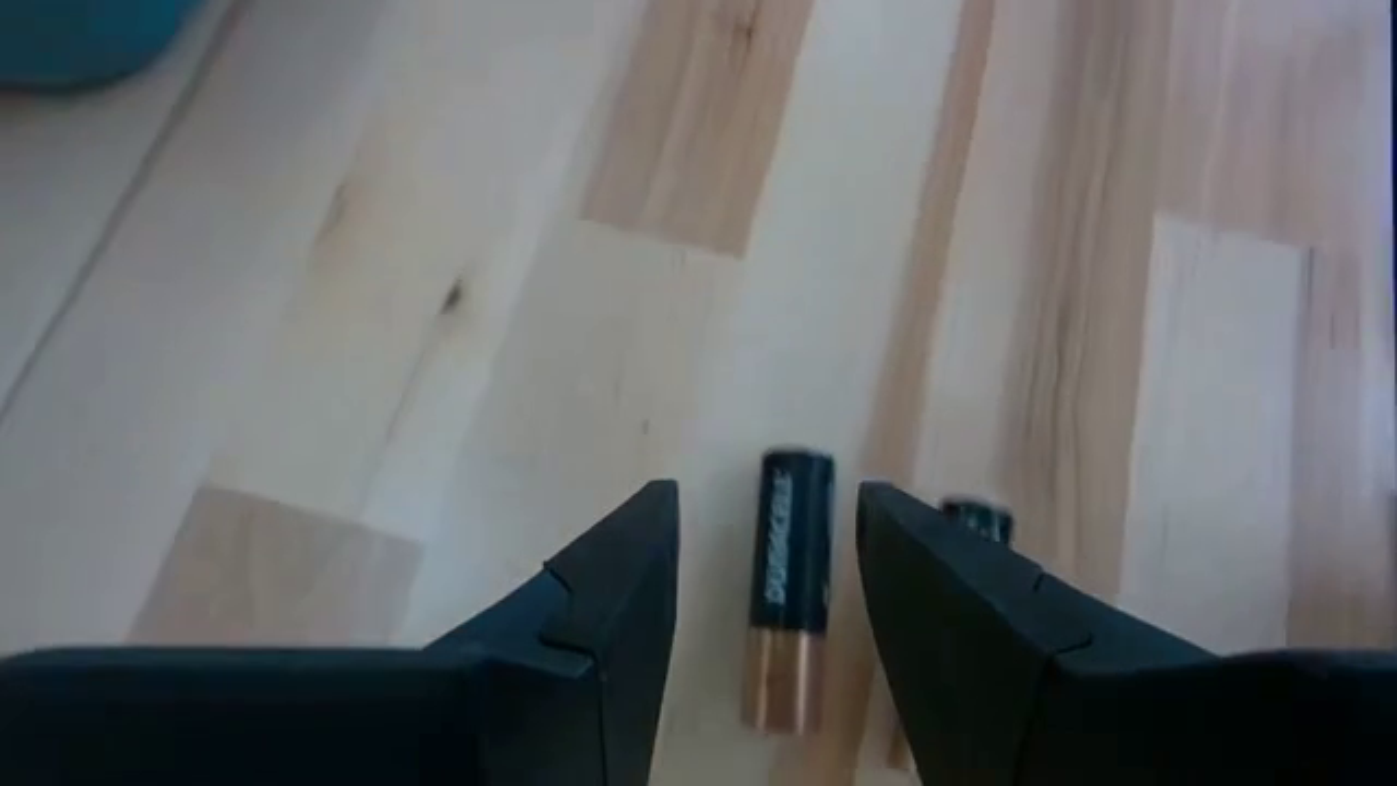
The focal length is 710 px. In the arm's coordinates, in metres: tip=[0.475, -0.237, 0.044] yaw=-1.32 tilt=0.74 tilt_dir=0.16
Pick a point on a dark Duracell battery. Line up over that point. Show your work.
Dark Duracell battery: pixel (789, 612)
Spot straight below the gripper: (755, 544)
Error right in the picture ~ 0.005 m
Error up in the picture ~ -0.012 m
Picture right, in the arm's axes = (cos(yaw), sin(yaw)) = (cos(-1.32), sin(-1.32)) = (0.248, -0.969)
Picture up, in the arm's axes = (-sin(yaw), cos(yaw)) = (0.969, 0.248)
Move = error right * picture right + error up * picture up = 0.005 * (0.248, -0.969) + (-0.012) * (0.969, 0.248) = (-0.010, -0.008) m
New position = tip + move = (0.475, -0.237) + (-0.010, -0.008) = (0.465, -0.245) m
Distance to move = sqrt((-0.010)**2 + (-0.008)**2) = 0.013 m
Lined up already (within 0.02 m)? 0.013 < 0.02, so yes
